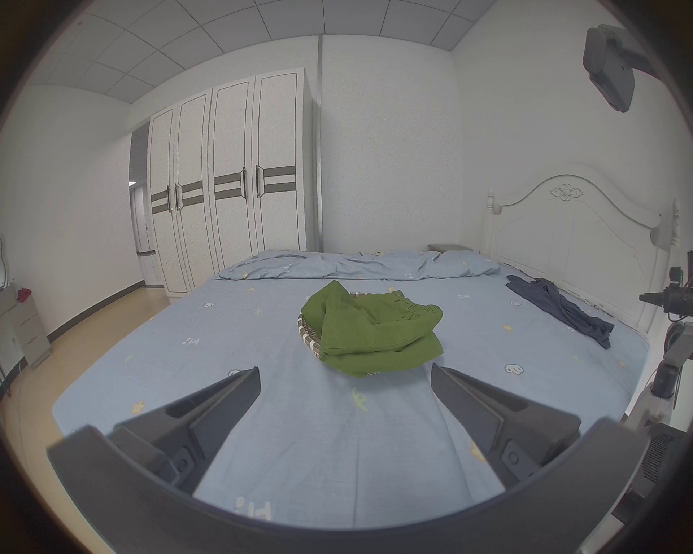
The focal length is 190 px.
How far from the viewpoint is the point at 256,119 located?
1064 mm

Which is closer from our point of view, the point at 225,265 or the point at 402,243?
the point at 225,265

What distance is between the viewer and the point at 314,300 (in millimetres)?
404

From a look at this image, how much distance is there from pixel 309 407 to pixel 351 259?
80.2 cm

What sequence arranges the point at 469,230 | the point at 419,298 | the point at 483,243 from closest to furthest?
the point at 419,298 < the point at 483,243 < the point at 469,230

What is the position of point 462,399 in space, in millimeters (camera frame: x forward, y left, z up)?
(64, -50, -53)

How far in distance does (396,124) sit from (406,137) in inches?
6.78

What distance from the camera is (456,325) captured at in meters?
0.50

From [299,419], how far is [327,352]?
127 millimetres

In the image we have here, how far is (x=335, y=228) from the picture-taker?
187.2cm

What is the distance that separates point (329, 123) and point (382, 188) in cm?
85.4

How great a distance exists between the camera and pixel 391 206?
5.920ft

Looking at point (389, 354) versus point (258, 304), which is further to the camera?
point (258, 304)

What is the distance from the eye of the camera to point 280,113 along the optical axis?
3.489 feet

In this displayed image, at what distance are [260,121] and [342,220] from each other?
114.6cm

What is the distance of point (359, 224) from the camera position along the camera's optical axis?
1864 mm

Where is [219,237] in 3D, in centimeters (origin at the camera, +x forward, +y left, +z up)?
(135.4, 104.9, 33.4)

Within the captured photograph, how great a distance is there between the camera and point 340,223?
1855mm

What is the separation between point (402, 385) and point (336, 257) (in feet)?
2.67

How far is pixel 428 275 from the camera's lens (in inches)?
35.33

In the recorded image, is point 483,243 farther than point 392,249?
No

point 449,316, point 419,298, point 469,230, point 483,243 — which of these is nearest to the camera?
point 449,316

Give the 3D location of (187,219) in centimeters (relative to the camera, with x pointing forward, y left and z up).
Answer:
(128.6, 138.6, 50.5)
